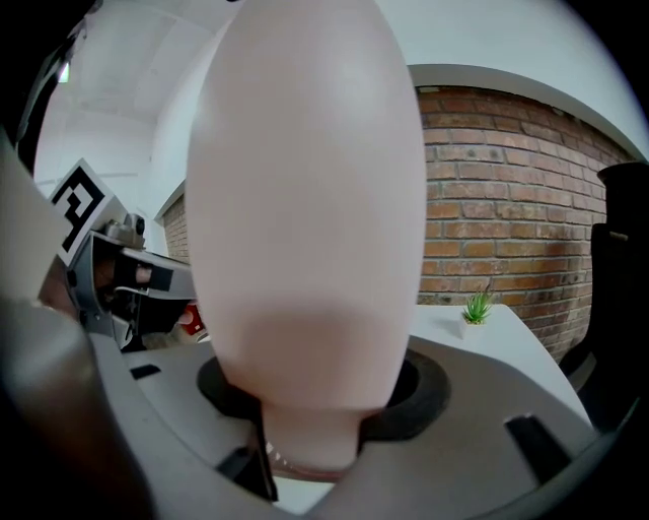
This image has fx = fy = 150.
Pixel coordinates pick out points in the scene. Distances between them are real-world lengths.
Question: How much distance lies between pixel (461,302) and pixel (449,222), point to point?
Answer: ~11 in

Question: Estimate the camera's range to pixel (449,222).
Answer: ~15 in

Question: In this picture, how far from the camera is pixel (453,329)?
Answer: ~11 in

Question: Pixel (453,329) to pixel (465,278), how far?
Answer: ~8 in

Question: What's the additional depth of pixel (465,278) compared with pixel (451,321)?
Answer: ~3 in

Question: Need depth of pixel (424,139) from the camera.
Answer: ~14 in

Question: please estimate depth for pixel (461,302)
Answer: ~16 in

